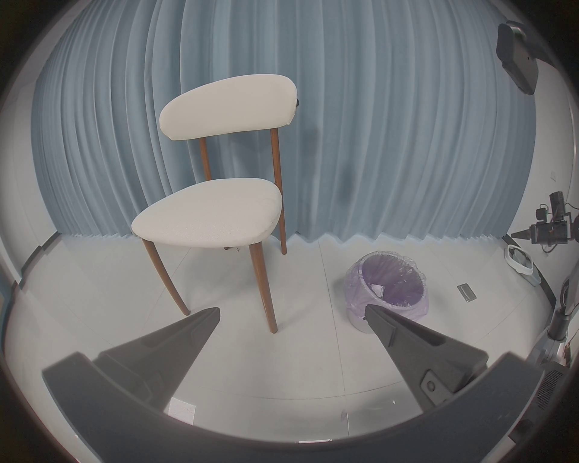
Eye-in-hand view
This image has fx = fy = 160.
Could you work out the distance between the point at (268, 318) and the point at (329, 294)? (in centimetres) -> Straight line: 30.9 centimetres.
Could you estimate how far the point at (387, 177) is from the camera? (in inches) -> Roughly 28.0 inches from the viewpoint.
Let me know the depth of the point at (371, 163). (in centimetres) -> I'd estimate 69.2 centimetres.
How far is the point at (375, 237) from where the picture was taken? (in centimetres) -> Its depth is about 90.1 centimetres.
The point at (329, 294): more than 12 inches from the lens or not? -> Yes.
